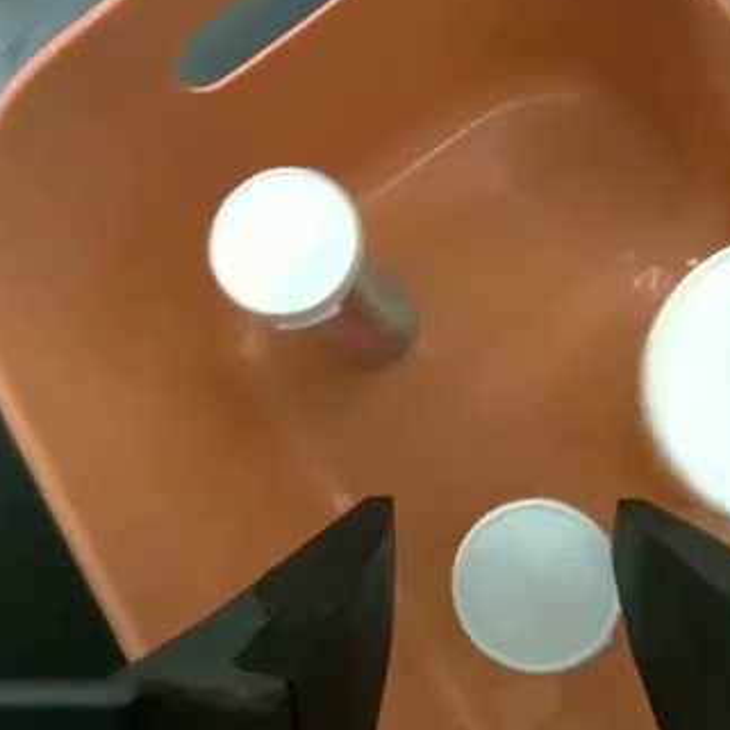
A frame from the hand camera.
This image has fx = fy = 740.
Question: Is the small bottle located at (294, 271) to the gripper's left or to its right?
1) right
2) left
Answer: 2

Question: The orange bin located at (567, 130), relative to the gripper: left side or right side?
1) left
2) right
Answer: 2

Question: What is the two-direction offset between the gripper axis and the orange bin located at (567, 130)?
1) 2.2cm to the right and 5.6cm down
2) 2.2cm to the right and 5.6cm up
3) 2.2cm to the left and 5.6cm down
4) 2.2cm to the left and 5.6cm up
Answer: 2

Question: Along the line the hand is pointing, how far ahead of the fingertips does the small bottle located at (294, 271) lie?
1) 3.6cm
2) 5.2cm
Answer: 1

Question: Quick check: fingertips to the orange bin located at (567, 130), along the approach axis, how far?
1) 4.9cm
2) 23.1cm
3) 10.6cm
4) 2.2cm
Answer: 3

